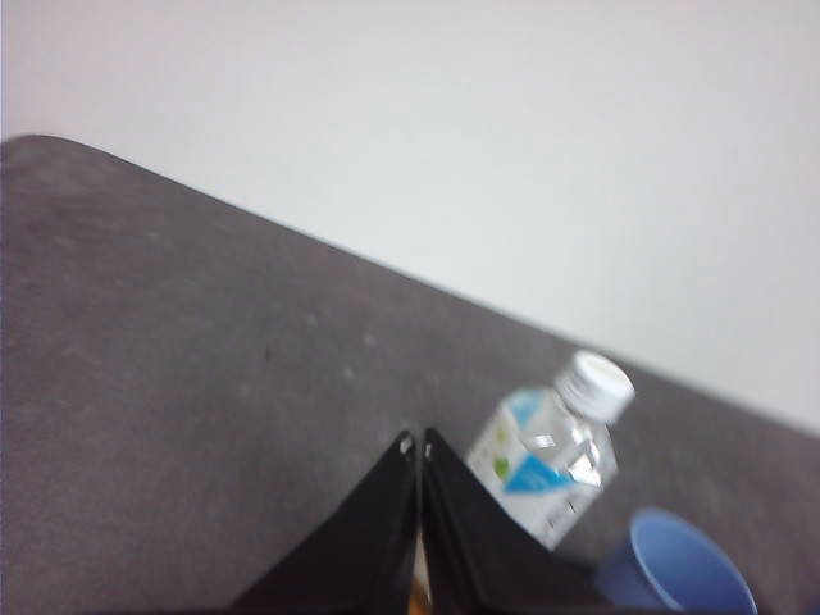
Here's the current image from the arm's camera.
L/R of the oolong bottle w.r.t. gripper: right
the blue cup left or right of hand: right
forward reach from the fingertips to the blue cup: 7.4 in
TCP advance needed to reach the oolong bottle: 4.9 in
